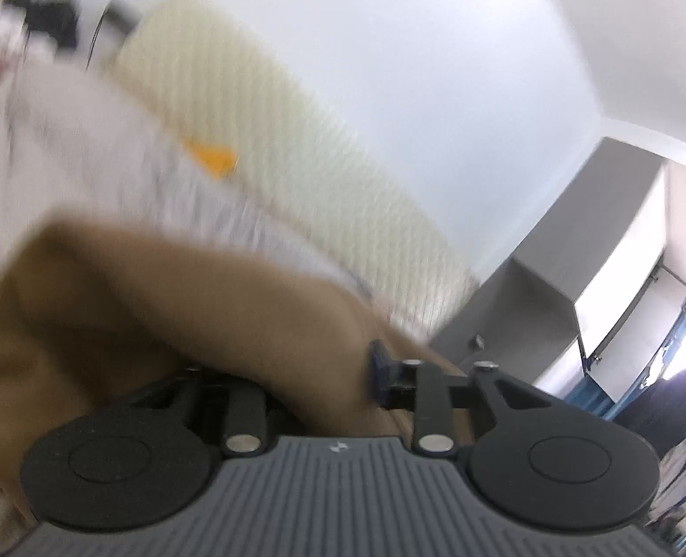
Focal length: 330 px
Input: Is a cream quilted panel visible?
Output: Yes
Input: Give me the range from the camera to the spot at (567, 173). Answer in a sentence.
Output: The estimated depth of the spot at (567, 173) from the camera is 1686 millimeters.
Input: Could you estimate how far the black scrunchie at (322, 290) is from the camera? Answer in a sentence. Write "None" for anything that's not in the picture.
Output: None
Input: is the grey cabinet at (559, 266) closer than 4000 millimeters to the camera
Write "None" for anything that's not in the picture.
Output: Yes
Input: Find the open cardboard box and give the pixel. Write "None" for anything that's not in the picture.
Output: None
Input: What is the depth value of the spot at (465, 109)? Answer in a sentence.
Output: The distance from the camera to the spot at (465, 109) is 1317 millimeters.
